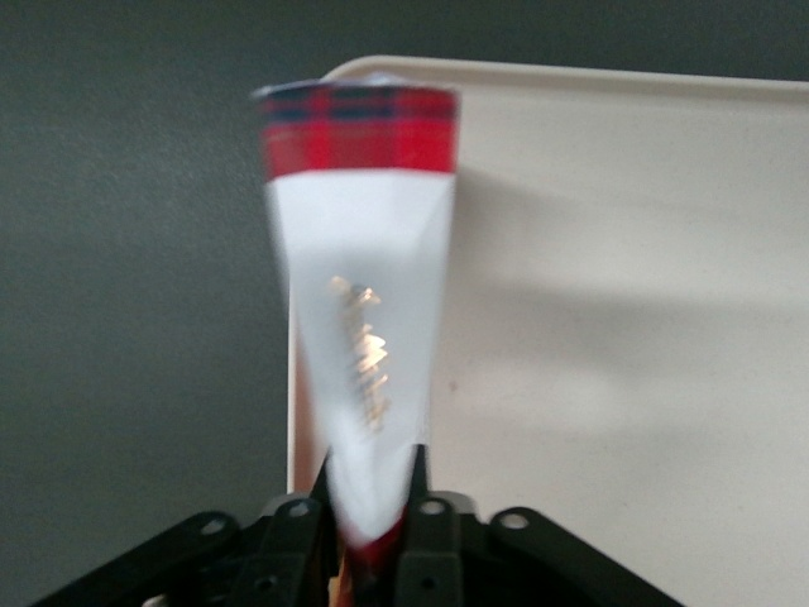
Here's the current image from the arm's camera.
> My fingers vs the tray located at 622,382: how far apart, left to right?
right by 10.8 centimeters
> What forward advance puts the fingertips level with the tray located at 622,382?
approx. 5.6 centimeters
